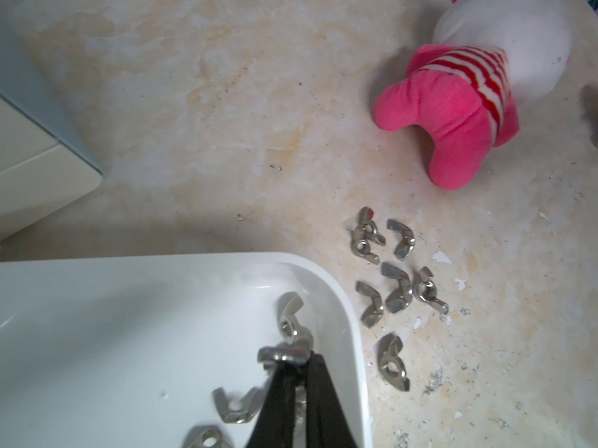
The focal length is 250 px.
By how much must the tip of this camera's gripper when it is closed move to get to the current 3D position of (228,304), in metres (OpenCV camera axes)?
(-0.057, 0.007, 0.097)

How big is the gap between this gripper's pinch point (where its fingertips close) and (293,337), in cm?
9.5

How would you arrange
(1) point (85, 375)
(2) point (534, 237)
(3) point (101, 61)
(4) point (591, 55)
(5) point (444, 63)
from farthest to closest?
(4) point (591, 55)
(2) point (534, 237)
(3) point (101, 61)
(5) point (444, 63)
(1) point (85, 375)

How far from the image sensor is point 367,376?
0.20 meters

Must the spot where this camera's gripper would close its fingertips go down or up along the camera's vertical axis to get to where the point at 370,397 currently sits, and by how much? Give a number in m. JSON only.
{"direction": "down", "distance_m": 0.078}

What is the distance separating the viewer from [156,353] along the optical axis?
17.8 centimetres

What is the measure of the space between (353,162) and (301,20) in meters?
0.16

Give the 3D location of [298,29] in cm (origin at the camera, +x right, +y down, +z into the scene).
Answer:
(0.0, -19.0, 26.1)

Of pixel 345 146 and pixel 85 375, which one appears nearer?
pixel 85 375

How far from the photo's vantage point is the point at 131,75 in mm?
219

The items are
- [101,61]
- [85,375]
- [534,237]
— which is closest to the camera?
[85,375]

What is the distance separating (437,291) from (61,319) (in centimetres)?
29.2

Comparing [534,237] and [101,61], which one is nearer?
[101,61]

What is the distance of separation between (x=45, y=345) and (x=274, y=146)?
0.687 ft

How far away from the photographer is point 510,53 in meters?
0.21

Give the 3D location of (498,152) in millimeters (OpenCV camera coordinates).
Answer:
(224, -75, 273)

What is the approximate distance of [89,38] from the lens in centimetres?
21.9

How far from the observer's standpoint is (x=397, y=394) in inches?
7.90

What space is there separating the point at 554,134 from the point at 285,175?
338 mm

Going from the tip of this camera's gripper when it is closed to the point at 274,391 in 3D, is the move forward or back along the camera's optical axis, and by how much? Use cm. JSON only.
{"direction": "back", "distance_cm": 2.1}

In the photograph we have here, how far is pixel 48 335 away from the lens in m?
0.17

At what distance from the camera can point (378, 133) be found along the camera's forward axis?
25.1cm

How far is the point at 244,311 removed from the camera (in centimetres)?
19.4

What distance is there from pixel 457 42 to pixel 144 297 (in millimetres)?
320

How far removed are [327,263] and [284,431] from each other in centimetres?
15.5

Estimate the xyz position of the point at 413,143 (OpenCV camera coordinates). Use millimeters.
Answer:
(119, -78, 255)
